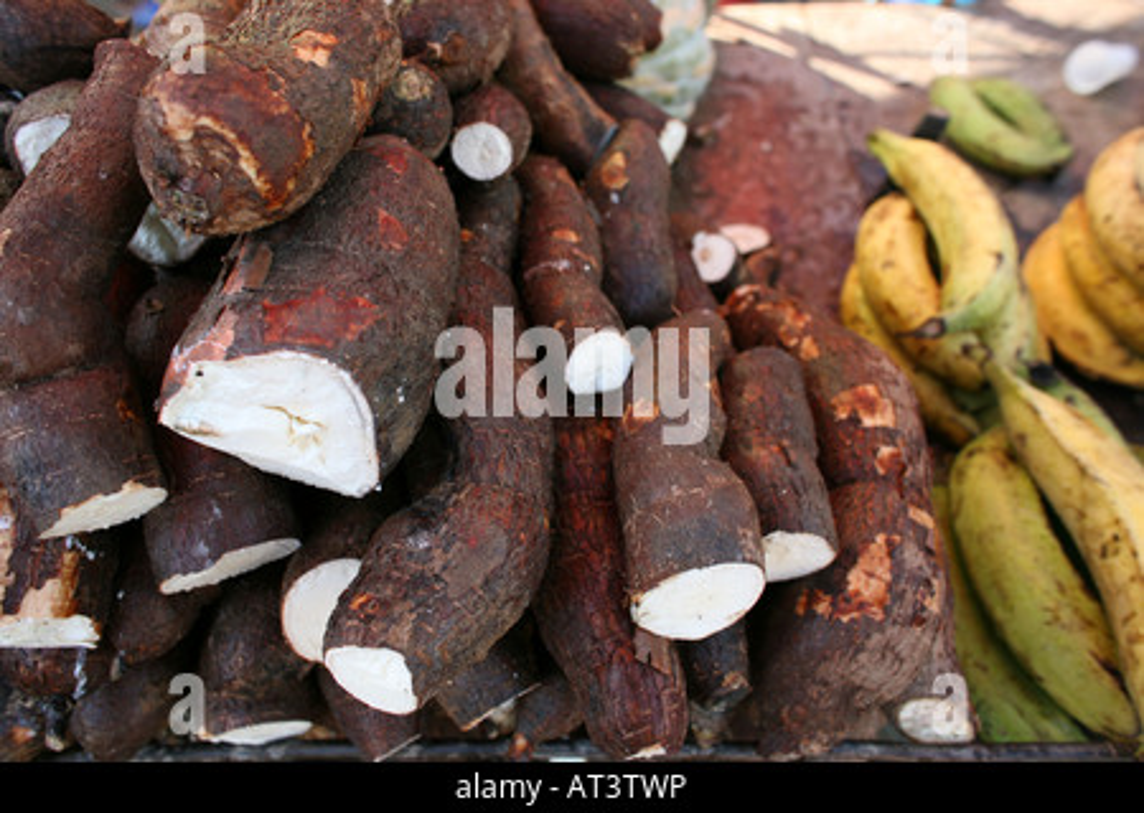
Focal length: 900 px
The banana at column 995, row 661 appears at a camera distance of 50 centimetres.
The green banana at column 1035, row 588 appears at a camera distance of 48 centimetres.
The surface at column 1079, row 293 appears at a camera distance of 63 centimetres.
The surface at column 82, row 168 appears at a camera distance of 37 centimetres.
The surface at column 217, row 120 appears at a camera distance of 30 centimetres.
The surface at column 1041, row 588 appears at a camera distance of 48 centimetres.
